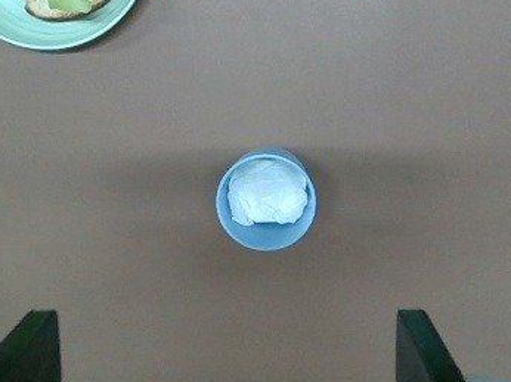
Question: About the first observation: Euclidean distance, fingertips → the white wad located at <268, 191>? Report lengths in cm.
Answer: about 33.2 centimeters

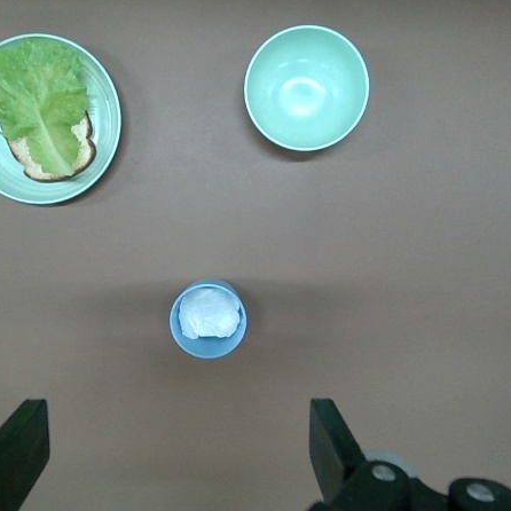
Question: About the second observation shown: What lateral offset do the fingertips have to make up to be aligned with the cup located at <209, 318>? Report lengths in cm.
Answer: 1.0 centimeters right

